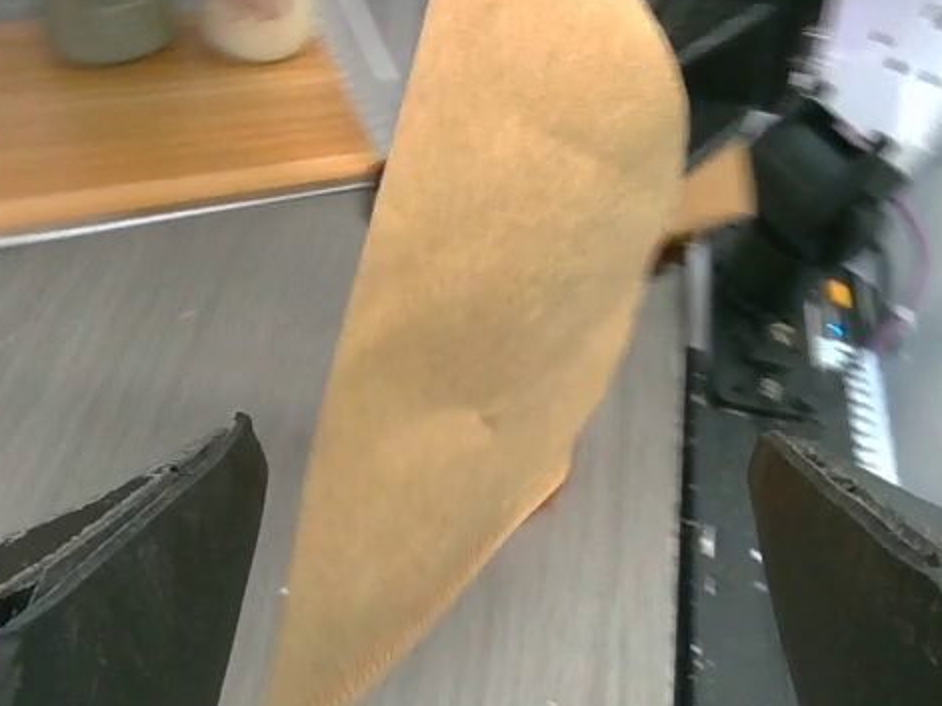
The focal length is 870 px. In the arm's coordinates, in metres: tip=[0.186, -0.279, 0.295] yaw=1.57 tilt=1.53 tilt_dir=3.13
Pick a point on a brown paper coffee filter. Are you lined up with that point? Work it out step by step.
Brown paper coffee filter: at (485, 281)
Where the gripper would land if lowered vertically: (511, 448)
Error right in the image ≈ -0.012 m
Error up in the image ≈ -0.007 m, ignoring height (the point only appears above the landing spot because of the viewpoint)
Image right, in the arm's axes = (cos(yaw), sin(yaw)) = (cos(1.57), sin(1.57)) = (0.001, 1.000)
Image up, in the arm's axes = (-sin(yaw), cos(yaw)) = (-1.000, 0.001)
Move = error right × image right + error up × image up = -0.012 × (0.001, 1.000) + (-0.007) × (-1.000, 0.001) = (0.007, -0.012) m
Goal = tip + move = (0.186, -0.279) + (0.007, -0.012) = (0.193, -0.291) m
Distance to move = √(0.007² + (-0.012)²) = 0.014 m
Lined up (within 0.02 m)? 0.014 < 0.02, so yes
